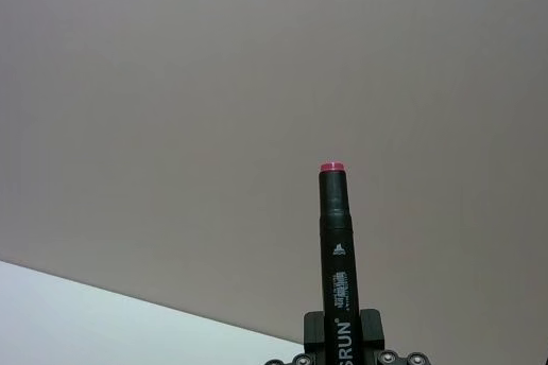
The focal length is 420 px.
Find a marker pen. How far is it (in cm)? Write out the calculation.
Position in the image: (338, 258)
Edges: (322, 286), (356, 284)
Apparent span = √((356 - 322)² + (286 - 284)²) = 34 px
Physical span ≈ 1.3 cm
Depth = focal length × physical span / apparent span = 420 × 1.3 / 34 = 16.1 cm
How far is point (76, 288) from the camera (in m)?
0.578
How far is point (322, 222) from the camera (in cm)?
16.7
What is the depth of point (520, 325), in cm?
44.1
